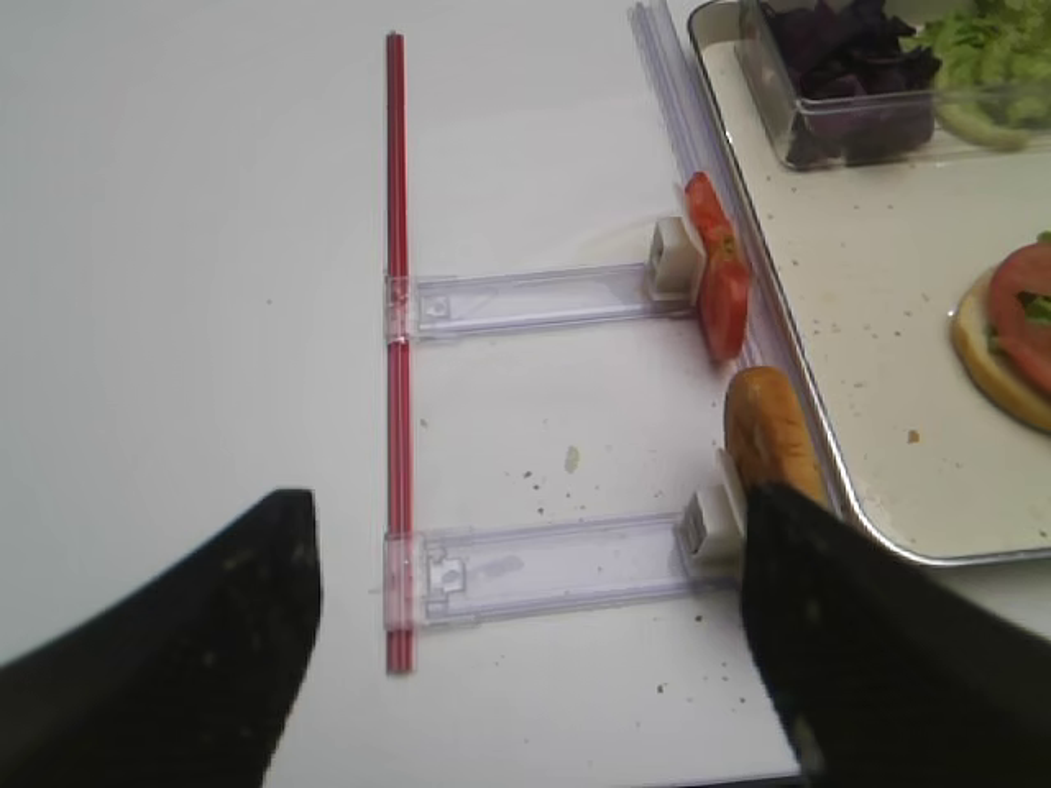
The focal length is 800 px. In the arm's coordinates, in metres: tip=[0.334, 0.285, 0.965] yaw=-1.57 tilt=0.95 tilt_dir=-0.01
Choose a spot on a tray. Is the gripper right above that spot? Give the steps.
Tray: at (940, 475)
Where the gripper would land: (518, 744)
Error right in the image: about 0.182 m
Error up in the image: about 0.104 m
Image right, in the arm's axes = (cos(yaw), sin(yaw)) = (cos(-1.57), sin(-1.57)) = (0.001, -1.000)
Image up, in the arm's axes = (-sin(yaw), cos(yaw)) = (1.000, 0.001)
Move = error right * image right + error up * image up = 0.182 * (0.001, -1.000) + 0.104 * (1.000, 0.001) = (0.104, -0.182) m
Target = tip + move = (0.334, 0.285) + (0.104, -0.182) = (0.438, 0.103) m
Distance to move = sqrt(0.104^2 + (-0.182)^2) = 0.210 m
Lined up (within 0.02 m)? 0.210 >= 0.02, so no
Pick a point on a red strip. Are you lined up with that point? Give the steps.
Red strip: at (399, 417)
Where the gripper would land: (518, 744)
Error right in the image: about -0.055 m
Error up in the image: about 0.137 m
Image right, in the arm's axes = (cos(yaw), sin(yaw)) = (cos(-1.57), sin(-1.57)) = (0.001, -1.000)
Image up, in the arm's axes = (-sin(yaw), cos(yaw)) = (1.000, 0.001)
Move = error right * image right + error up * image up = -0.055 * (0.001, -1.000) + 0.137 * (1.000, 0.001) = (0.137, 0.055) m
Target = tip + move = (0.334, 0.285) + (0.137, 0.055) = (0.471, 0.340) m
Distance to move = sqrt(0.137^2 + 0.055^2) = 0.148 m
Lined up (within 0.02 m)? 0.148 >= 0.02, so no
